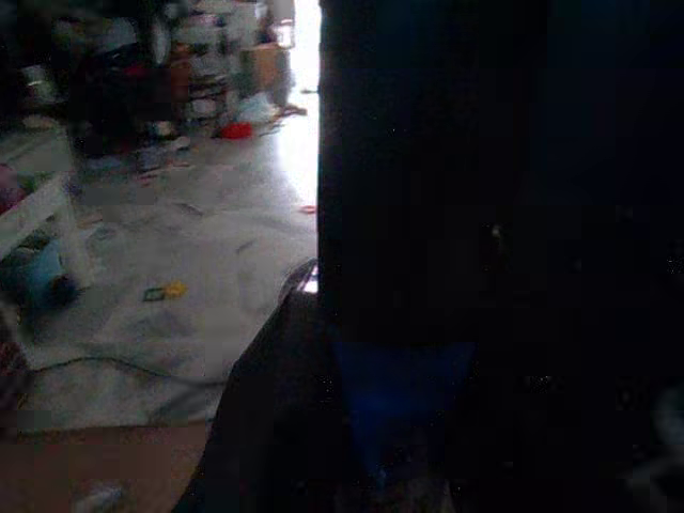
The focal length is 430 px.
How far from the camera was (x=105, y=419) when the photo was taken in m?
0.97

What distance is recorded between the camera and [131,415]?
38.54 inches

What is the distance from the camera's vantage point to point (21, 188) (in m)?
1.08

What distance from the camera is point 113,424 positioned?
0.96 meters

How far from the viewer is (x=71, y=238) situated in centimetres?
127.7

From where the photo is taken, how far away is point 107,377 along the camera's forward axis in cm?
106.3

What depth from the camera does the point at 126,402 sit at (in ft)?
3.30

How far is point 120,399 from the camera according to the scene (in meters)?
1.01
